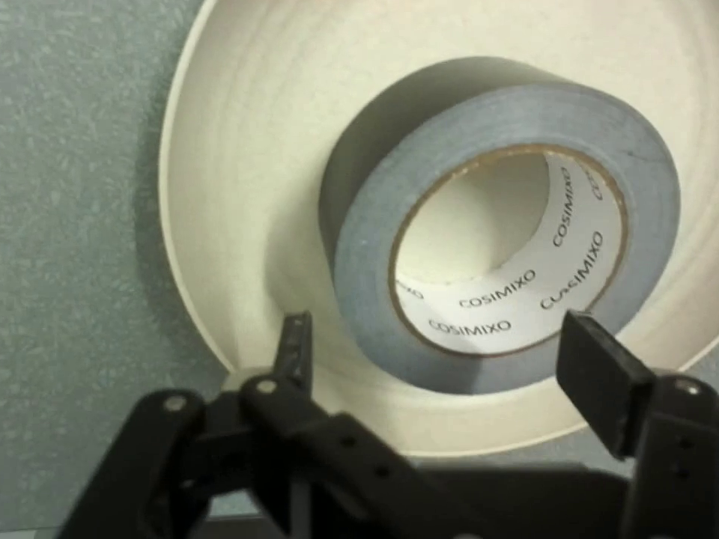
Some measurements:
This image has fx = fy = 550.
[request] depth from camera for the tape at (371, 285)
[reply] 172 mm
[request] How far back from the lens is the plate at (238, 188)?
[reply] 199 mm
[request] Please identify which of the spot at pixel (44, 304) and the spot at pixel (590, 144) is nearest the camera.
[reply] The spot at pixel (590, 144)
